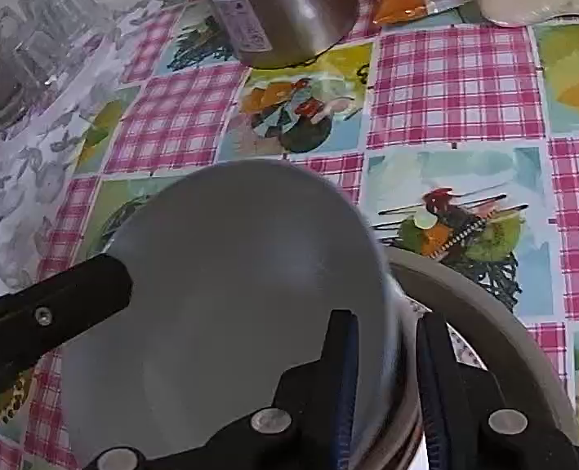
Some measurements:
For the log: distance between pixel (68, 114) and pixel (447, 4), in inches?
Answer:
~16.8in
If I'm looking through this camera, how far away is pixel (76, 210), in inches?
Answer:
~17.0in
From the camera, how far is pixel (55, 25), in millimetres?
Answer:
~534mm
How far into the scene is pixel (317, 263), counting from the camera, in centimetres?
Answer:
~14.6cm
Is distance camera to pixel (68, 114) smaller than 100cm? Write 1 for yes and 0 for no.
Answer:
1
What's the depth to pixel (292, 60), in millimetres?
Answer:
~412mm
